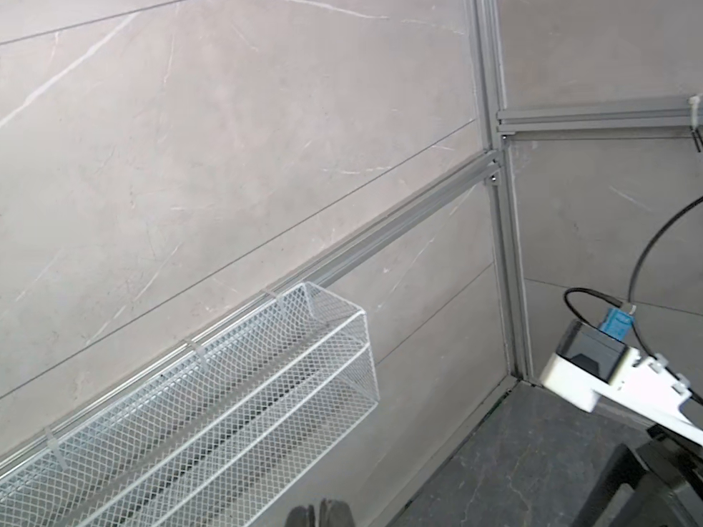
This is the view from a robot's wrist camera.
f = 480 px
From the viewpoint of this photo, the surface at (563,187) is 79 centimeters away.
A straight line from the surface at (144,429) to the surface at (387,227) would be 39 centimeters long.
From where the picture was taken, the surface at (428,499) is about 79 centimeters away.
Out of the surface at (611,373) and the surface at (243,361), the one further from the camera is the surface at (243,361).
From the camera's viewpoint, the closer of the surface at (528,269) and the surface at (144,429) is the surface at (144,429).
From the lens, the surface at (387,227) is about 69 centimeters away.
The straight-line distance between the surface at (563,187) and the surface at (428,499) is 52 centimeters.
